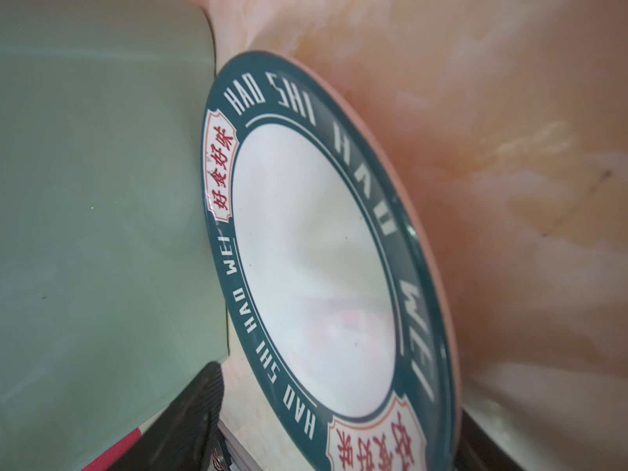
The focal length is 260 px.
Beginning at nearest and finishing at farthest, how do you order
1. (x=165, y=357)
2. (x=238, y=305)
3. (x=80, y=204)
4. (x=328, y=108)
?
(x=328, y=108), (x=80, y=204), (x=238, y=305), (x=165, y=357)

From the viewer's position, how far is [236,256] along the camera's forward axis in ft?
0.589

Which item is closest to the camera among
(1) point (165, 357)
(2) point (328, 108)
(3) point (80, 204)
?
(2) point (328, 108)

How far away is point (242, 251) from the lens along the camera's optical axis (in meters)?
0.173

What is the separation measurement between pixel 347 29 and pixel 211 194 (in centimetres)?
12.2

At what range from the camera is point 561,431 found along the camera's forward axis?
73 mm

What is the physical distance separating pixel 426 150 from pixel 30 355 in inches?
8.58

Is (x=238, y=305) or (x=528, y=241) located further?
(x=238, y=305)

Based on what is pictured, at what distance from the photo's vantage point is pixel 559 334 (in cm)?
6.6

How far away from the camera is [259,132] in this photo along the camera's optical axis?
0.375ft

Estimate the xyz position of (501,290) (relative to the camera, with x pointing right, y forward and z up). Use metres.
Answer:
(0.051, 0.073, -0.014)

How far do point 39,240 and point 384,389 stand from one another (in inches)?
6.72

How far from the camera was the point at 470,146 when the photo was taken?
0.068 metres

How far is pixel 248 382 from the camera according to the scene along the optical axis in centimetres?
27.2

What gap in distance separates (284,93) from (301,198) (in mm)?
42

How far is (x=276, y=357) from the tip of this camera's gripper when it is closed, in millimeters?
82

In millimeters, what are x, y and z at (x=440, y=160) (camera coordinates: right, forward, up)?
(36, 74, 20)

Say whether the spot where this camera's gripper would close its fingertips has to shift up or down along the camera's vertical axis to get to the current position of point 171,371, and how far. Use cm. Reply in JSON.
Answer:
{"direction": "down", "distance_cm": 6.7}

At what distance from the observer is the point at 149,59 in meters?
0.129

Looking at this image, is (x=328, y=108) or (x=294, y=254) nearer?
(x=328, y=108)

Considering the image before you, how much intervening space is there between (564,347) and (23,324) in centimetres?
22.4

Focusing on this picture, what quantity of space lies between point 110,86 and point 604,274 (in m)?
0.188

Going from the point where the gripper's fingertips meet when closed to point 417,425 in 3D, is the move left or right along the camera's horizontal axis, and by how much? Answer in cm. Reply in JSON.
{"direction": "right", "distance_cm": 3.0}

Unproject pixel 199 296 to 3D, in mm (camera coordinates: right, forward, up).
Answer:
(-97, 224, -48)

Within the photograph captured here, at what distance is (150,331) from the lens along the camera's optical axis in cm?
20.0

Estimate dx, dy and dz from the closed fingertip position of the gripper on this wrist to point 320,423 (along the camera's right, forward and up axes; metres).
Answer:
(0.005, 0.042, -0.043)

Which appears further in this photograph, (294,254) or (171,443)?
(294,254)
